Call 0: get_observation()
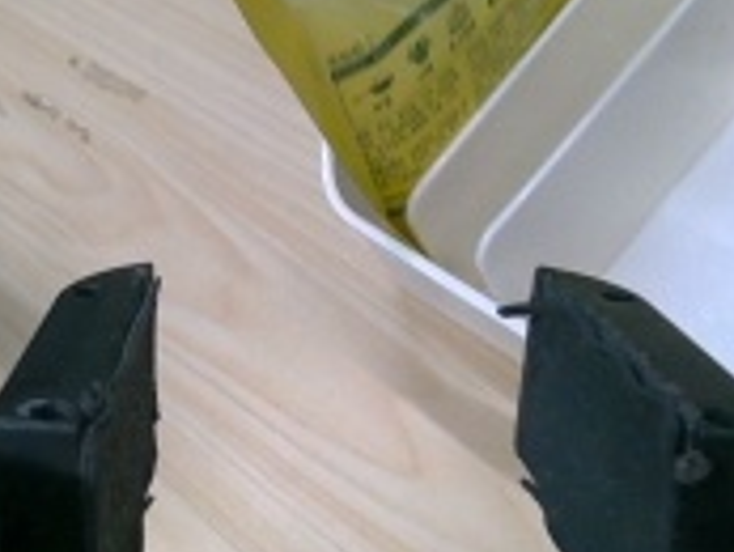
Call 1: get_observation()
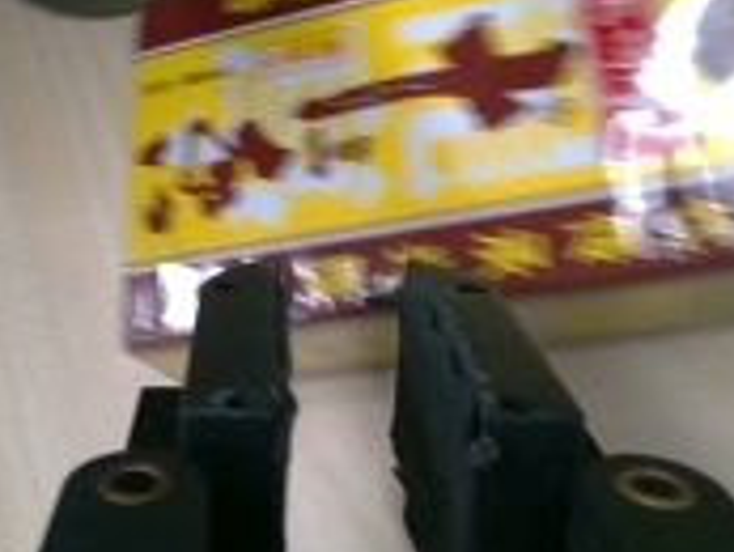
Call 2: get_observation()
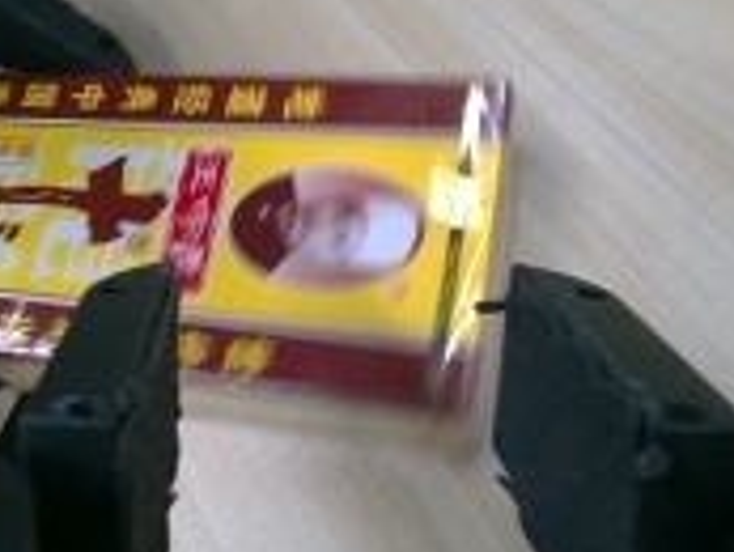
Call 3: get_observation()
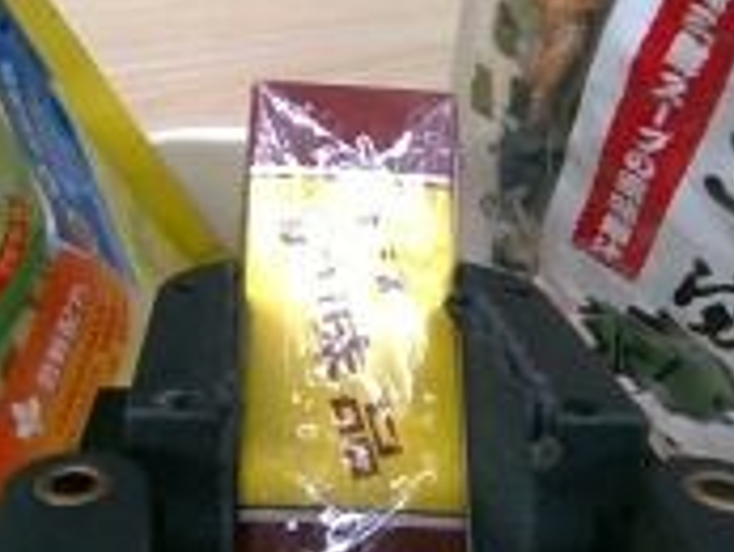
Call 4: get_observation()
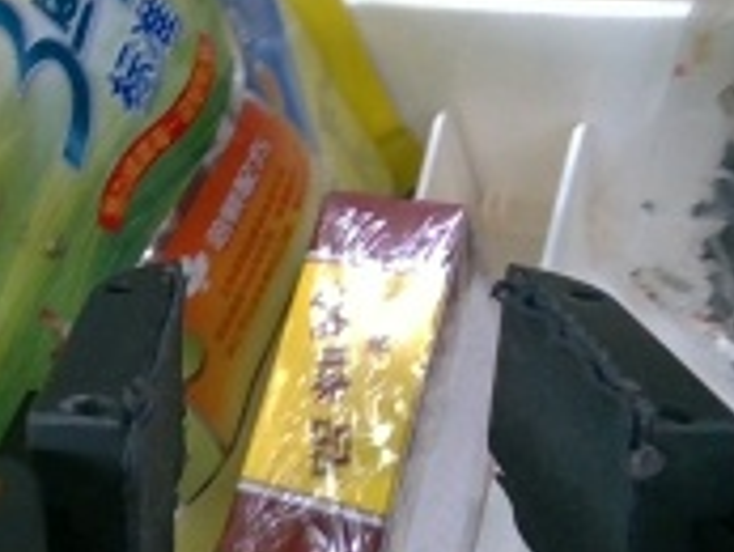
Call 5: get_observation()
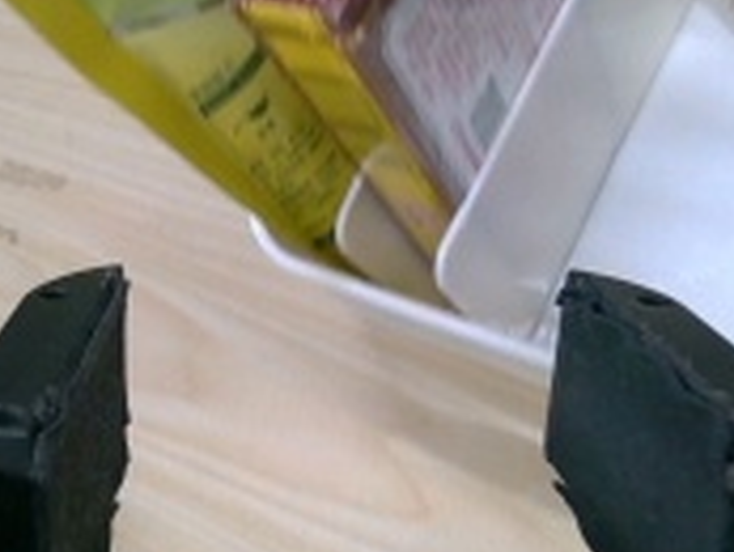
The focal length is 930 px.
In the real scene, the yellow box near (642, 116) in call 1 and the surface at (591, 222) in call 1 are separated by 15 millimeters, point to point.
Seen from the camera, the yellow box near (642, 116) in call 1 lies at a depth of 116 millimeters.
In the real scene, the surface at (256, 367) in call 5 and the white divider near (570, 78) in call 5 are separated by 119 millimeters, point to point.
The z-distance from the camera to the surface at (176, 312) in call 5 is 289 millimeters.
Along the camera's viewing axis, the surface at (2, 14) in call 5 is 399 millimeters out.
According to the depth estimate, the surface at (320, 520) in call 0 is 252 millimeters from the camera.
